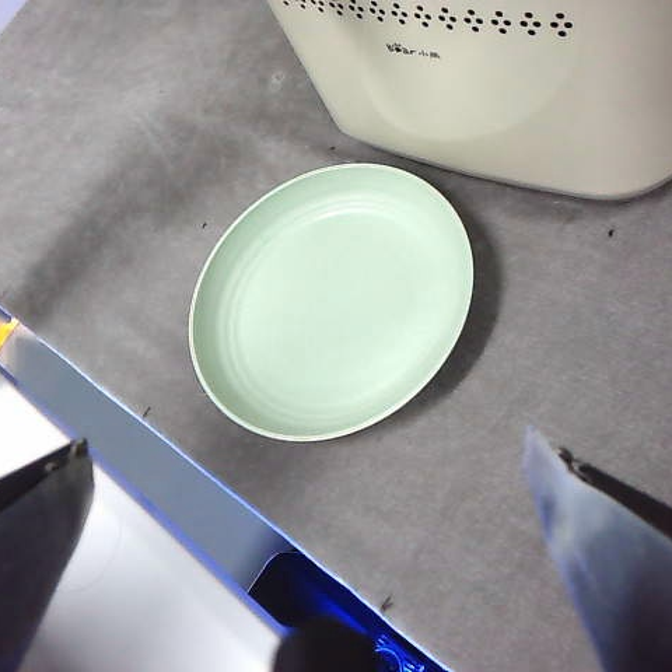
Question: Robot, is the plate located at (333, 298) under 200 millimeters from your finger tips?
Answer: No.

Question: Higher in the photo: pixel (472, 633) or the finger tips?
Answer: The finger tips.

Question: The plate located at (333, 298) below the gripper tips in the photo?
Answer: No.

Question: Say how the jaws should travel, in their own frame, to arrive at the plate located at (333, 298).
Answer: 13 millimeters to the right, 60 millimeters down, 293 millimeters forward.

